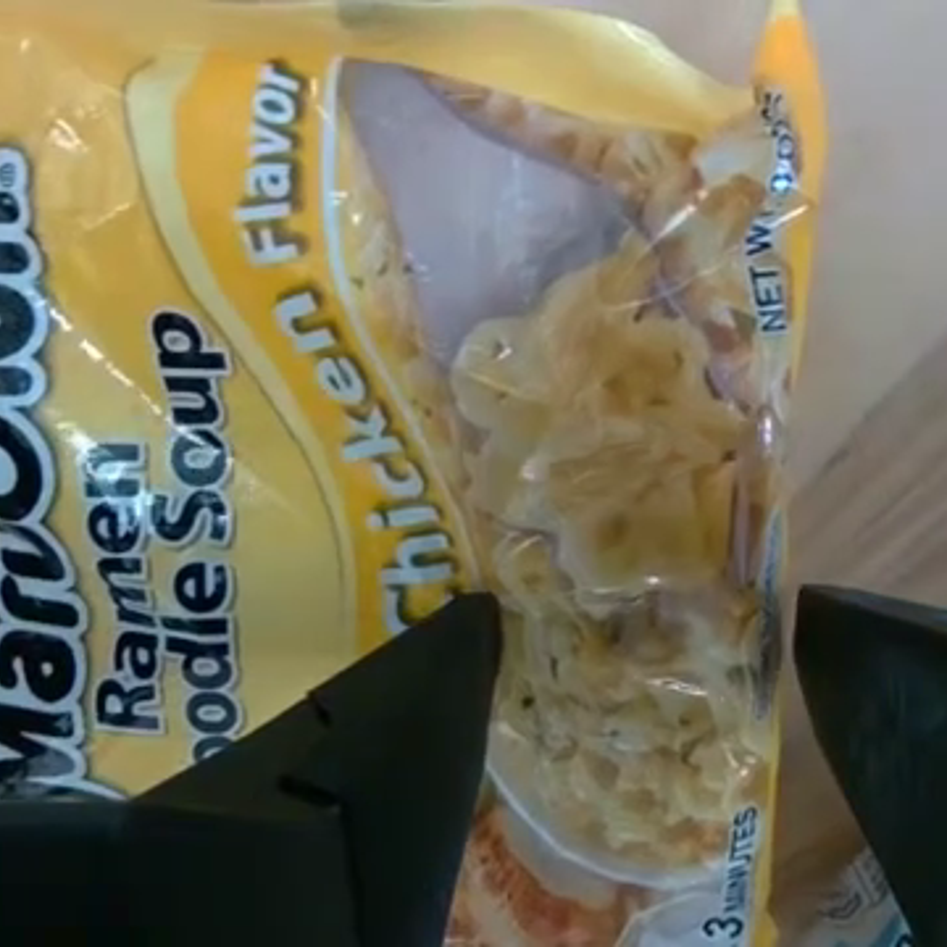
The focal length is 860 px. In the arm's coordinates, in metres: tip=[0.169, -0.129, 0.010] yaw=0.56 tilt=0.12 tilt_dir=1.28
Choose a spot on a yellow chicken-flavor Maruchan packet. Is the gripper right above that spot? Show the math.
Yellow chicken-flavor Maruchan packet: at (369, 448)
Spot straight below the gripper: (636, 630)
Offset right in the image ≈ -0.031 m
Offset up in the image ≈ 0.025 m
Image right, in the arm's axes = (cos(yaw), sin(yaw)) = (cos(0.56), sin(0.56)) = (0.847, 0.531)
Image up, in the arm's axes = (-sin(yaw), cos(yaw)) = (-0.531, 0.847)
Move = offset right · image right + offset up · image up = -0.031 · (0.847, 0.531) + 0.025 · (-0.531, 0.847) = (-0.040, 0.005) m
Target = tip + move = (0.169, -0.129) + (-0.040, 0.005) = (0.129, -0.124) m
Distance to move = √((-0.040)² + 0.005²) = 0.040 m
Lined up (within 0.02 m)? 0.040 ≥ 0.02, so no
